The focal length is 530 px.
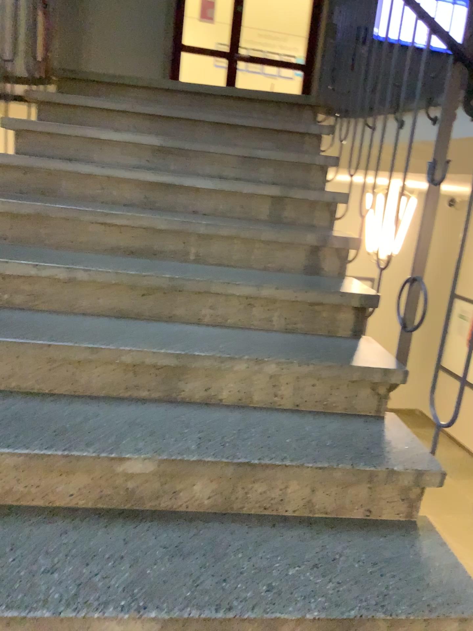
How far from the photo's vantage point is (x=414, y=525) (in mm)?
1373

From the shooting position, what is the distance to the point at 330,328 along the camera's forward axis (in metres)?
1.87

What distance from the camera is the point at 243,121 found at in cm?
285

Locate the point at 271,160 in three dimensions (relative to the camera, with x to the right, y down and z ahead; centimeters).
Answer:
(17, -73, 257)

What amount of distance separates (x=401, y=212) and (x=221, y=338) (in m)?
0.74

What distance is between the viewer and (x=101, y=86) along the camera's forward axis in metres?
3.17

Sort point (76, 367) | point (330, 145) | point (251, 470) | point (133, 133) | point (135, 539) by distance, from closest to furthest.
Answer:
point (135, 539)
point (251, 470)
point (76, 367)
point (133, 133)
point (330, 145)

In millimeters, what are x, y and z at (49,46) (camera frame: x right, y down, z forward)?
(-1031, -1447, 2906)

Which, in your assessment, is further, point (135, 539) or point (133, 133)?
point (133, 133)

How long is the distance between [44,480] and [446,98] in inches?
58.8

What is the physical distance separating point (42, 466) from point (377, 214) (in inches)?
55.6

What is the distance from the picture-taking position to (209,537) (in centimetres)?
125

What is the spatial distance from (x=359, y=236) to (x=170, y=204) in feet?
2.71

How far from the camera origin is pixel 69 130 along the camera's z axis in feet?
8.54

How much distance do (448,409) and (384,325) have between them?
0.43 m

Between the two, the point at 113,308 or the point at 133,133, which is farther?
the point at 133,133

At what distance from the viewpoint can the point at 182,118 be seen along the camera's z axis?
2814 millimetres

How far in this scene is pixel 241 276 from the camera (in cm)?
194

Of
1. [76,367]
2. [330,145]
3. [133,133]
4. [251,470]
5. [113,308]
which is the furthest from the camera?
[330,145]

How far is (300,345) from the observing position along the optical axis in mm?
1694

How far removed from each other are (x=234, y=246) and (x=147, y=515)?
3.59 ft

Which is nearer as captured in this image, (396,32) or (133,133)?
(396,32)

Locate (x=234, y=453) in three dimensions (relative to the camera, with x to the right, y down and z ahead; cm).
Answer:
(0, 36, 131)
